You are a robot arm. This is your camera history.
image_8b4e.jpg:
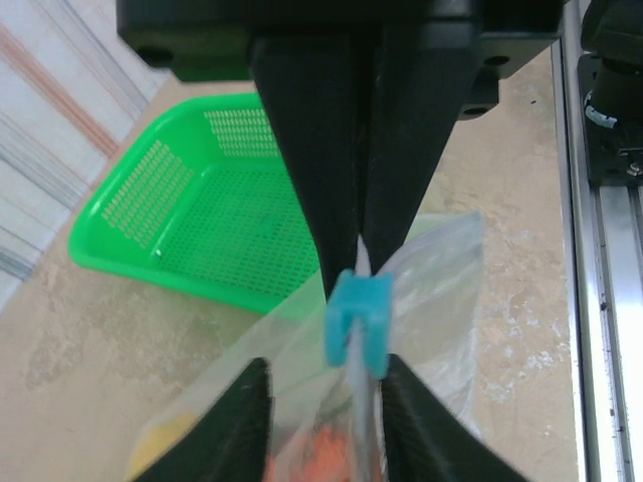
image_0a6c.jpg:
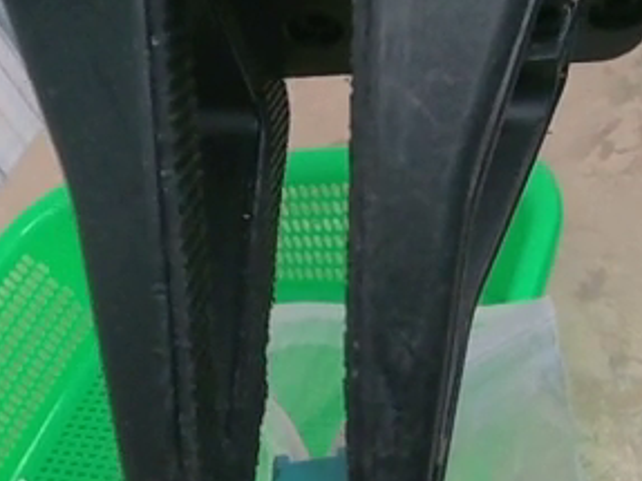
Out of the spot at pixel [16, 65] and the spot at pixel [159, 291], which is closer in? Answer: the spot at pixel [159, 291]
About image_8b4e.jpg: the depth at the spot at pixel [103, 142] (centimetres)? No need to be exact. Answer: 73 cm
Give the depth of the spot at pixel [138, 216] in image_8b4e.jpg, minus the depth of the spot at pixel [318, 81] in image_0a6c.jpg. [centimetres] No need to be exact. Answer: -27 cm
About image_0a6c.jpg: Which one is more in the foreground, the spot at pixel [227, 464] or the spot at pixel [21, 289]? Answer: the spot at pixel [227, 464]
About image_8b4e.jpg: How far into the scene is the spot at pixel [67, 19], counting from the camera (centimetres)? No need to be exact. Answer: 66 cm
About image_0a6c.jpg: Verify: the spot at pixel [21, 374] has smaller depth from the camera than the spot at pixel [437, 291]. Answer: no
